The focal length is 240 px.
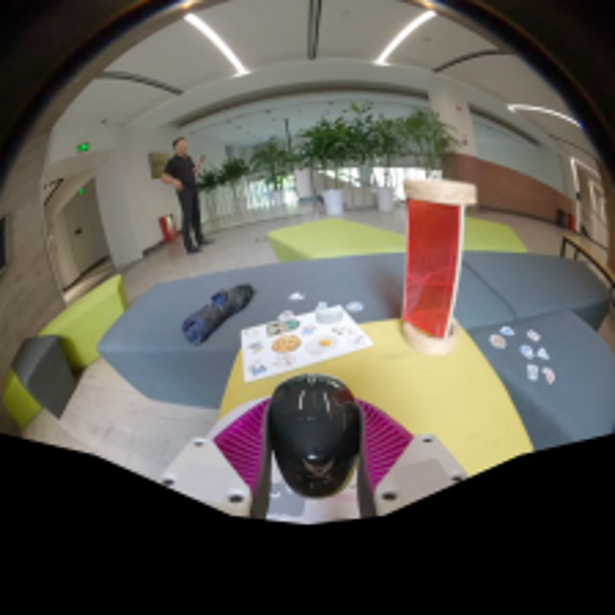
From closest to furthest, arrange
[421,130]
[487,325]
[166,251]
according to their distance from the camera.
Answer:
[487,325], [421,130], [166,251]

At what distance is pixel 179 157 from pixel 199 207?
92.9cm

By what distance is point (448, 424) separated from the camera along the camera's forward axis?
24.8cm

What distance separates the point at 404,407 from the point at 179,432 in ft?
2.745

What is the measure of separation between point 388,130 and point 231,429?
4260 millimetres

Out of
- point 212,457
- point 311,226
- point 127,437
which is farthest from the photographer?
point 311,226

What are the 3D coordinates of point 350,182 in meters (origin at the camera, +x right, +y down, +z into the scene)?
(0.825, -2.437, 4.229)

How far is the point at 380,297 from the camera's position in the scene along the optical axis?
2.033ft

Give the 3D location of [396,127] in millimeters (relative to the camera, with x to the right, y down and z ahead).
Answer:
(1435, -2898, 2858)

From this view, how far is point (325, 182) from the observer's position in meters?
4.437

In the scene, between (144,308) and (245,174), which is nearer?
(144,308)

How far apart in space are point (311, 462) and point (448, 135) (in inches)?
177.21

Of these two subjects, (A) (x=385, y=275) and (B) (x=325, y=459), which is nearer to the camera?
(B) (x=325, y=459)

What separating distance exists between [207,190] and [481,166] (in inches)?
249.17

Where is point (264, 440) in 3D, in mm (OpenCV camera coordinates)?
(-21, 66, 103)

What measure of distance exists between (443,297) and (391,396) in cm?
17.0

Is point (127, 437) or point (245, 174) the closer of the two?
point (127, 437)

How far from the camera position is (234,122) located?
4656 mm

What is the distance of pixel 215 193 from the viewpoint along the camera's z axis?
5292 millimetres

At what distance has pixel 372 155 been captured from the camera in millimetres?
3269

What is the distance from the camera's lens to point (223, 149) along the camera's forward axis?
578.8 cm

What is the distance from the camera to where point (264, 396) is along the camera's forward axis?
0.344m

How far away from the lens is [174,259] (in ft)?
10.298
